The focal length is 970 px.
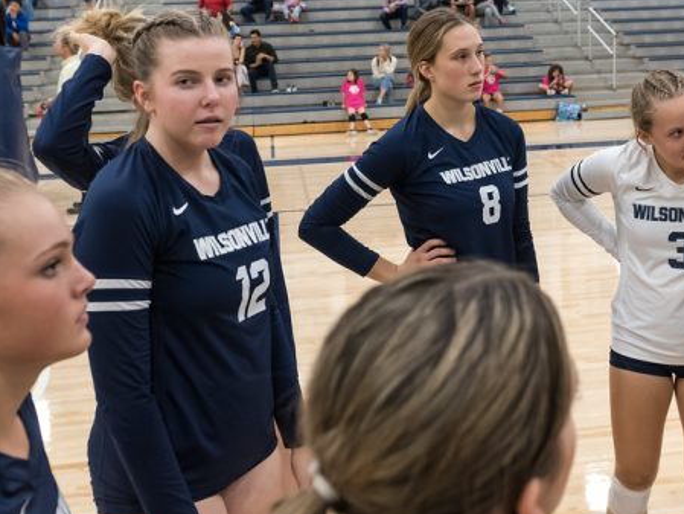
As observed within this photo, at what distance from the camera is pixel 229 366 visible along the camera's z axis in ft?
8.17

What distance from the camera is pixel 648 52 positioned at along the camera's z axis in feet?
68.5

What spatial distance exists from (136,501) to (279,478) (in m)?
0.41

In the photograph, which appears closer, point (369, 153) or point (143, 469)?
point (143, 469)

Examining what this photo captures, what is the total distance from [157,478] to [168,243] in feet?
1.74

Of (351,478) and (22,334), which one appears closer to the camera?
(351,478)

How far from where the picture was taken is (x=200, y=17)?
262 cm

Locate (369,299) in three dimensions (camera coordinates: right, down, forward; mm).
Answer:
(37, 55, 1269)

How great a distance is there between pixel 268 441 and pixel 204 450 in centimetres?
22

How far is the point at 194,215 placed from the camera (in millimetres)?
2411

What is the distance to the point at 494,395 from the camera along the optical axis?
3.73 ft

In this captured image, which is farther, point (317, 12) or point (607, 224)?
point (317, 12)

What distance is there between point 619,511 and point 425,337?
2496mm

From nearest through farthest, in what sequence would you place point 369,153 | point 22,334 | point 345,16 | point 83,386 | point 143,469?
1. point 22,334
2. point 143,469
3. point 369,153
4. point 83,386
5. point 345,16

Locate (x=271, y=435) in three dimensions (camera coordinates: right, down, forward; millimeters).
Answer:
(-180, 470, 2662)

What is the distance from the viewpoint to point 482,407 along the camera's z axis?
3.71 ft

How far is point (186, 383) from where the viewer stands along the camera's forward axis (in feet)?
8.03

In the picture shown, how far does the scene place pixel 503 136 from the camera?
359 centimetres

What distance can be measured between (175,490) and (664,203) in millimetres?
1914

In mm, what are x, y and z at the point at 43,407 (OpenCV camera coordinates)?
(-1625, 820, 5676)

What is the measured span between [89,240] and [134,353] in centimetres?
27

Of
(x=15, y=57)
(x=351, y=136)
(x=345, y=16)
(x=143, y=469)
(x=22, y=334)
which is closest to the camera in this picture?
(x=22, y=334)

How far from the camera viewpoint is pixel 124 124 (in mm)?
18770
